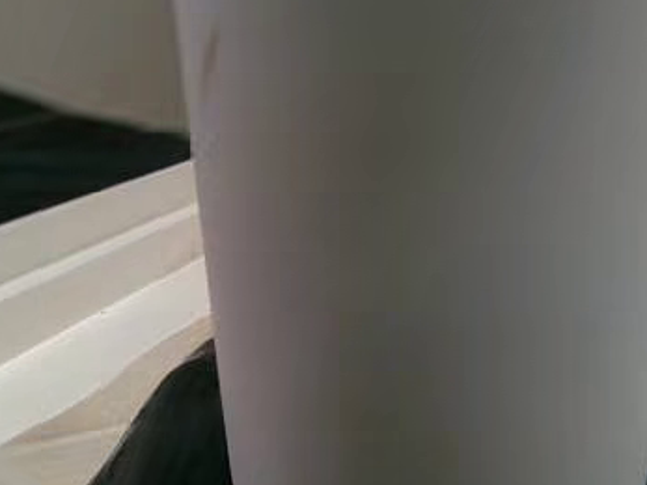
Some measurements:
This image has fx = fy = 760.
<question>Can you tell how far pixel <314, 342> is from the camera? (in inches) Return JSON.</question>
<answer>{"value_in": 2.1}</answer>
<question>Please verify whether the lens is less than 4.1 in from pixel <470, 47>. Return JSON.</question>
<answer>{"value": true}</answer>
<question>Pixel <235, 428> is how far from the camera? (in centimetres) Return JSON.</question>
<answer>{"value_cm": 6.0}</answer>
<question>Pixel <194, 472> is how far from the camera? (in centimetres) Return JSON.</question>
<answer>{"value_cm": 6.1}</answer>
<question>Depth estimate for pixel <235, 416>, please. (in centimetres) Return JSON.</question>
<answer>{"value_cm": 6.0}</answer>
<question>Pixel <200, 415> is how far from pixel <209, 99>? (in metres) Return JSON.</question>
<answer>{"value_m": 0.028}</answer>
